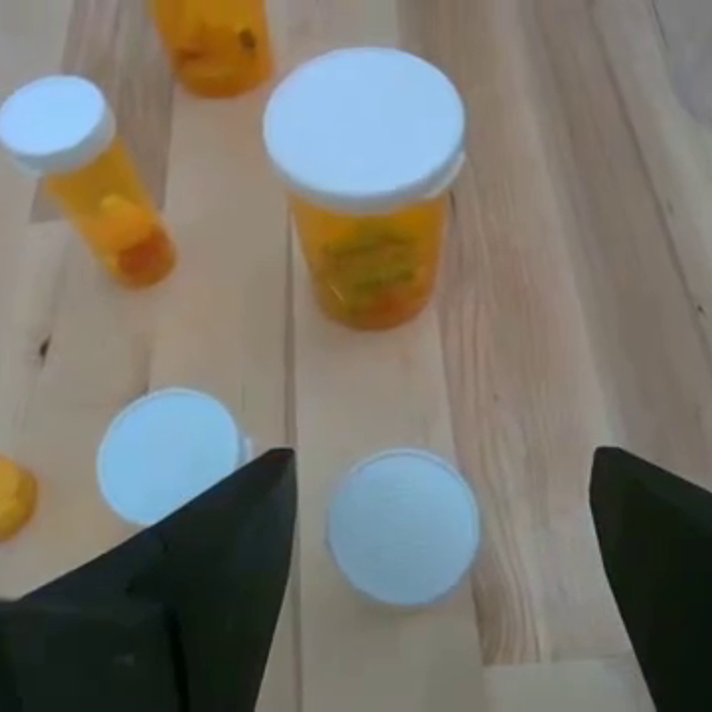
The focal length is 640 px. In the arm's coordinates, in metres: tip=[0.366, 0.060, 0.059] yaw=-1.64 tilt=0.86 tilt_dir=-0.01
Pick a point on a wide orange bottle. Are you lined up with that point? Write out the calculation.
Wide orange bottle: pixel (364, 188)
Where the gripper would land if lowered straight down: (427, 480)
Gap right in the image ~ -0.010 m
Gap up in the image ~ 0.060 m
Image right, in the arm's axes = (cos(yaw), sin(yaw)) = (cos(-1.64), sin(-1.64)) = (-0.069, -0.998)
Image up, in the arm's axes = (-sin(yaw), cos(yaw)) = (0.998, -0.069)
Move = gap right * image right + gap up * image up = -0.010 * (-0.069, -0.998) + 0.060 * (0.998, -0.069) = (0.061, 0.006) m
Goal = tip + move = (0.366, 0.060) + (0.061, 0.006) = (0.427, 0.066) m
Length of the move = sqrt(0.061**2 + 0.006**2) = 0.061 m
Lined up (within 0.02 m)? 0.061 >= 0.02, so no
